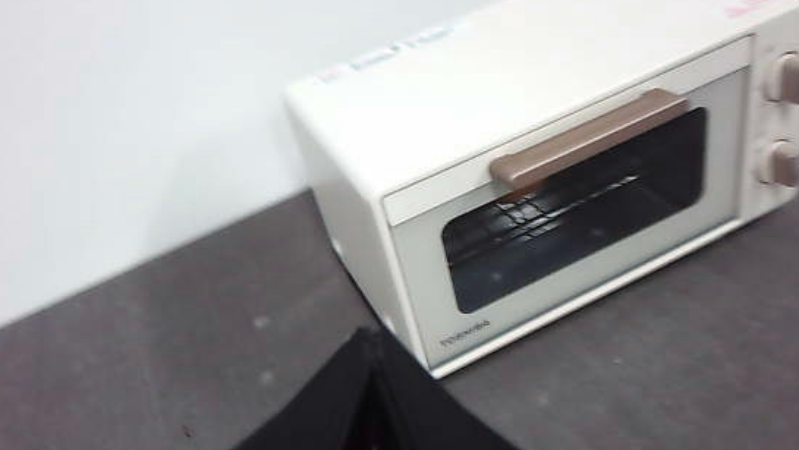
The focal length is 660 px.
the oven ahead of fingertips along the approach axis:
297 mm
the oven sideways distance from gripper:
116 mm to the right
